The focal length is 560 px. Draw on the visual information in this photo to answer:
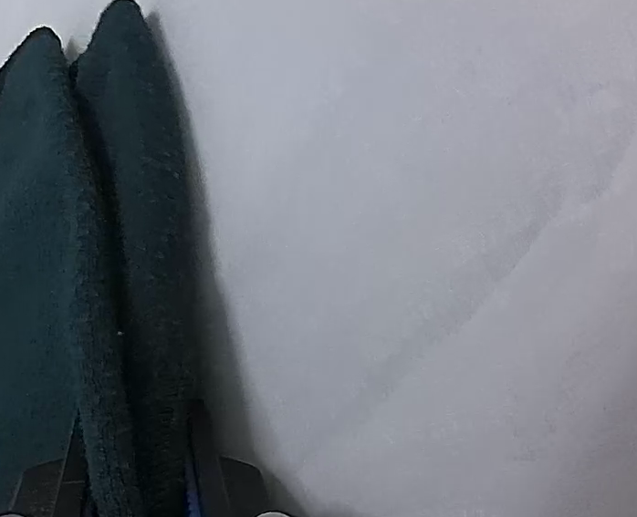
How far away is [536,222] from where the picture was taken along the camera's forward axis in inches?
3.21

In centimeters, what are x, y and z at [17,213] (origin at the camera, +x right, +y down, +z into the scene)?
(-8.8, -1.4, 15.0)

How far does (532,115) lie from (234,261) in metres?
0.067

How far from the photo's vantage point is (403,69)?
98mm

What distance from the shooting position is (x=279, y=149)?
115 millimetres

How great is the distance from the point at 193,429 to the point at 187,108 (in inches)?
3.10

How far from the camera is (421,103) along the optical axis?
9.5 centimetres

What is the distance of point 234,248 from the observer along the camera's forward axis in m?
0.119

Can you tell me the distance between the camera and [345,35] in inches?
4.23

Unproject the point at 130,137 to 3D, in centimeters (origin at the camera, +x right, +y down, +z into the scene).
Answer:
(-4.6, -3.1, 13.4)

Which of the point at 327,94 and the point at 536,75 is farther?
the point at 327,94

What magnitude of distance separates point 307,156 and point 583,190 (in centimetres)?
5.5

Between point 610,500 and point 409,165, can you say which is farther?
point 409,165

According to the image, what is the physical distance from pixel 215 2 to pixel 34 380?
112mm

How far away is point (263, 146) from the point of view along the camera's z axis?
4.67 inches

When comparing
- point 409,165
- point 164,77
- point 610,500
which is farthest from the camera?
point 164,77

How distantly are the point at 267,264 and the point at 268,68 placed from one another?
44mm

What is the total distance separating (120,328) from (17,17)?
0.662 ft

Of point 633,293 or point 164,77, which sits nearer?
point 633,293

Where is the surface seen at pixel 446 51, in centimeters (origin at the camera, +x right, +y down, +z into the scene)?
(2.4, -3.5, 9.3)

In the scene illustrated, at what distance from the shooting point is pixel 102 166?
138 mm

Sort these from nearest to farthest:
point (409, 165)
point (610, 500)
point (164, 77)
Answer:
point (610, 500) → point (409, 165) → point (164, 77)

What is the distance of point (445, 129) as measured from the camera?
0.092 meters
